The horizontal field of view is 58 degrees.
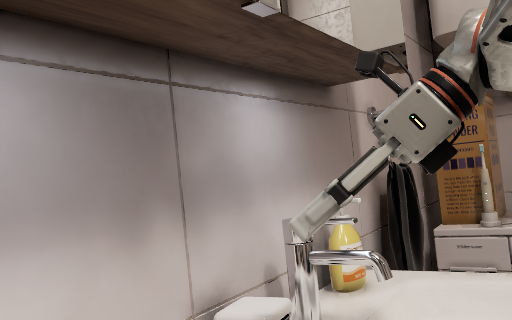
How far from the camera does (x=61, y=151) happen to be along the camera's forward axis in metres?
0.457

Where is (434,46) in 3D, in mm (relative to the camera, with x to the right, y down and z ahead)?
(746, -475, 1948)

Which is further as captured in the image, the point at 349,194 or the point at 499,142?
the point at 499,142

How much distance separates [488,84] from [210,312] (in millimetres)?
431

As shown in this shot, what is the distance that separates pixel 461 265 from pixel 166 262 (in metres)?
1.085

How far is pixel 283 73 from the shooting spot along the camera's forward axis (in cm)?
82.5

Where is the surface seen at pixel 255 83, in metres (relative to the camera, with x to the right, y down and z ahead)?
(-0.001, -0.126, 0.768)

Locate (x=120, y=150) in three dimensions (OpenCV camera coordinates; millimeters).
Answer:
(-151, -11, 518)

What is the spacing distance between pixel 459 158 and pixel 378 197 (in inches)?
15.53

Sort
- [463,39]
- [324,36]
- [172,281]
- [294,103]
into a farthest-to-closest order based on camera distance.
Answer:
[294,103] → [324,36] → [172,281] → [463,39]

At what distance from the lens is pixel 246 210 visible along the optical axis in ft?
2.325

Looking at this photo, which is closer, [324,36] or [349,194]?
[349,194]

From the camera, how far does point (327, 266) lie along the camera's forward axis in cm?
92.0

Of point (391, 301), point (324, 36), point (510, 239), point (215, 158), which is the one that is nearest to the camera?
point (324, 36)

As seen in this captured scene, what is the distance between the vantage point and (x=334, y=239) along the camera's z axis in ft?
2.789

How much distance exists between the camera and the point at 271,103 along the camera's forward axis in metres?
0.804

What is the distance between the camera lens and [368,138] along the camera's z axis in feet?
3.915

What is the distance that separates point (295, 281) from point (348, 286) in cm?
21.5

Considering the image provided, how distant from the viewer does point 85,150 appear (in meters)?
0.480

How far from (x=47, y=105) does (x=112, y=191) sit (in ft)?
0.367

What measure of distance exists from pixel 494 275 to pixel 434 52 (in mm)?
1316

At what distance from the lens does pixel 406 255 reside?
1.091 meters
